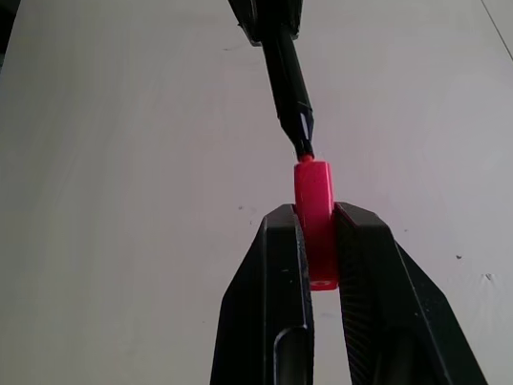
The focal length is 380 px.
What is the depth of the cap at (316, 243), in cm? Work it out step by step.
Real size ≈ 3.5 cm
Edge pixels: (312, 156), (319, 291)
Size in the image = √((319 − 312)² + (291 − 156)²) = 135 px
Distance = focal length × real size ÷ size in the image = 380 × 3.5 ÷ 135 = 9.9 cm
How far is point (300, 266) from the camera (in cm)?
6.9
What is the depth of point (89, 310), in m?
0.175
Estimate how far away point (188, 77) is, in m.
0.254
